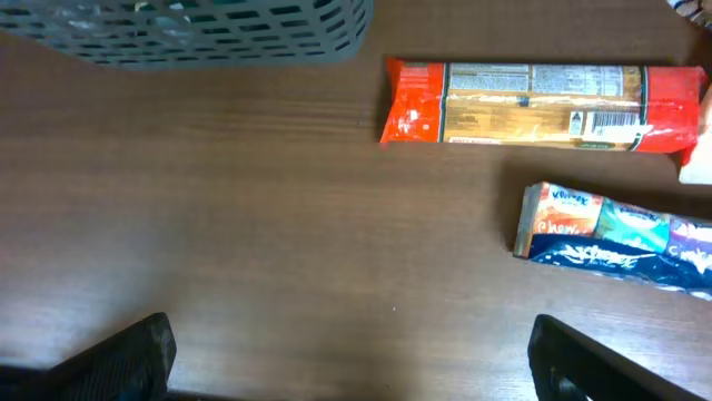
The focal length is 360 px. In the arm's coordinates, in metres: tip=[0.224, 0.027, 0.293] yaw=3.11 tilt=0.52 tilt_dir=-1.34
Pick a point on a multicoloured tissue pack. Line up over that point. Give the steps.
Multicoloured tissue pack: at (584, 232)
Spot straight below the gripper: (394, 251)
Offset right in the picture ≈ 0.166 m
Offset up in the picture ≈ 0.024 m
Picture right, in the arm's axes = (cos(yaw), sin(yaw)) = (cos(3.11), sin(3.11)) = (-1.000, 0.032)
Picture up, in the arm's axes = (-sin(yaw), cos(yaw)) = (-0.032, -1.000)
Move = offset right * picture right + offset up * picture up = 0.166 * (-1.000, 0.032) + 0.024 * (-0.032, -1.000) = (-0.167, -0.019) m
Goal = tip + move = (0.224, 0.027) + (-0.167, -0.019) = (0.057, 0.008) m
Distance to move = sqrt((-0.167)^2 + (-0.019)^2) = 0.168 m
Lined up already (within 0.02 m)? 0.168 >= 0.02, so no
